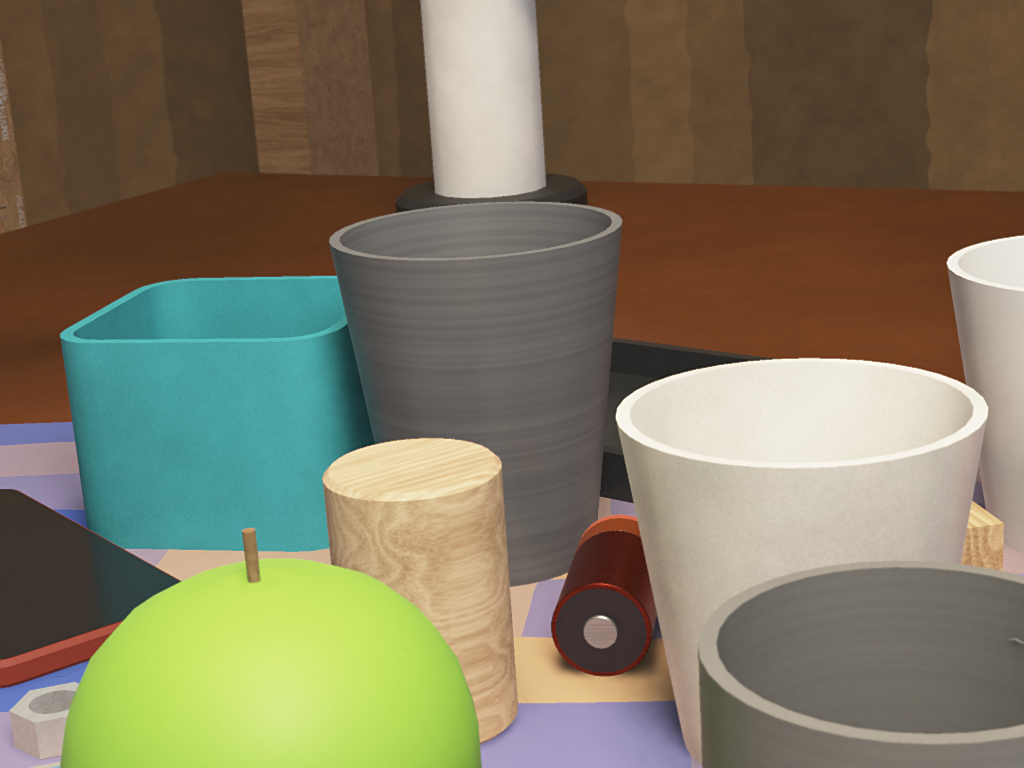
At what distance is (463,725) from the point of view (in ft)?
1.064

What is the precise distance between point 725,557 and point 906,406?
0.244 feet

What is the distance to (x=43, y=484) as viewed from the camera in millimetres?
626

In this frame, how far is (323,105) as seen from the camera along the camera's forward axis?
2357 mm

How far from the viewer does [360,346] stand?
0.499 metres

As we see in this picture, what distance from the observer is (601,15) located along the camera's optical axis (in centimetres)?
304.8

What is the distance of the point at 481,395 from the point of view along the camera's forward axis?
482 millimetres

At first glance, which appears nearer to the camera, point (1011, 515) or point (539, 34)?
point (1011, 515)

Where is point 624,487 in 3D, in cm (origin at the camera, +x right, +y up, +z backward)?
(3.7, -3.4, -56.9)

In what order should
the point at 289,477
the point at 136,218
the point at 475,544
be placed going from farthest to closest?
the point at 136,218
the point at 289,477
the point at 475,544

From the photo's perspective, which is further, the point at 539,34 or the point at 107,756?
the point at 539,34

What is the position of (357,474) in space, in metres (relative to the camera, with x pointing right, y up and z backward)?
(-0.036, -0.021, -0.407)

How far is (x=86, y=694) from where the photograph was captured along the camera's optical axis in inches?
12.55

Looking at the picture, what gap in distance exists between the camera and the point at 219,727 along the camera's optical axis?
29.9cm

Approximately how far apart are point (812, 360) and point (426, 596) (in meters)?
0.111

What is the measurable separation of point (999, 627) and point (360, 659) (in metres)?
0.113

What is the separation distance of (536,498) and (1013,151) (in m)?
2.754
